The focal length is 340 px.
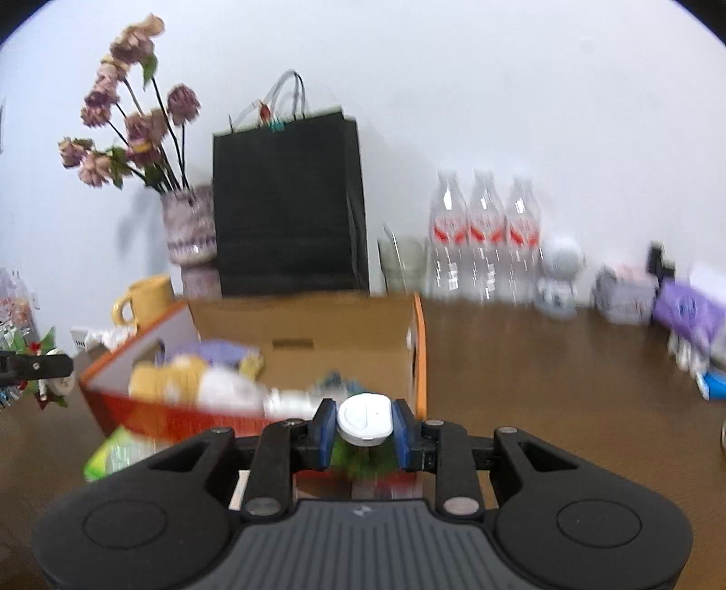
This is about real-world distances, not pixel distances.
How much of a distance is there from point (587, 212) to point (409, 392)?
47.6 cm

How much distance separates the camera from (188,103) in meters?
0.40

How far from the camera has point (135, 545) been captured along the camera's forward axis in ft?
0.12

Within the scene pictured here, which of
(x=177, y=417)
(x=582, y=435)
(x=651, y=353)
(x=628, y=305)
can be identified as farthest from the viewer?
(x=628, y=305)

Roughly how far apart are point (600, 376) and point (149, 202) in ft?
3.20

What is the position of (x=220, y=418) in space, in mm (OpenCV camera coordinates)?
(-103, 66, 221)

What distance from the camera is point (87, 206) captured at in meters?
0.74

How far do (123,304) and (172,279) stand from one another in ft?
0.87

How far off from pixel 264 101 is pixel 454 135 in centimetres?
37.1

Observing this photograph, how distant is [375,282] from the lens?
0.64 m

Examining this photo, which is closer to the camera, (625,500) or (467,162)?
(625,500)

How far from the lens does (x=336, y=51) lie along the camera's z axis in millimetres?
467

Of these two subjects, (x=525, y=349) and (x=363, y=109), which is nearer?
(x=525, y=349)

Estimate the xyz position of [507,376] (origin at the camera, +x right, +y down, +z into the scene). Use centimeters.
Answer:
(16.4, 5.7, 36.0)

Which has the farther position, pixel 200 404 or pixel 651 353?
pixel 651 353

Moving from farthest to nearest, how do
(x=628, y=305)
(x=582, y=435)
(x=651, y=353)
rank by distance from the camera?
(x=628, y=305) > (x=651, y=353) > (x=582, y=435)

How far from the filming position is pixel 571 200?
1.609ft

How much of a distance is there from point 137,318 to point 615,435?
0.74 m

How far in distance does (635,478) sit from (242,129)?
698mm

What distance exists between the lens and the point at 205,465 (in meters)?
0.07

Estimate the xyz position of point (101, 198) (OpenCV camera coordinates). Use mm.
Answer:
(-771, -377, 713)

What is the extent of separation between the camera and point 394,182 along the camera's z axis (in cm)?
55.9

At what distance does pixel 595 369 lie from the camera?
35.2 centimetres
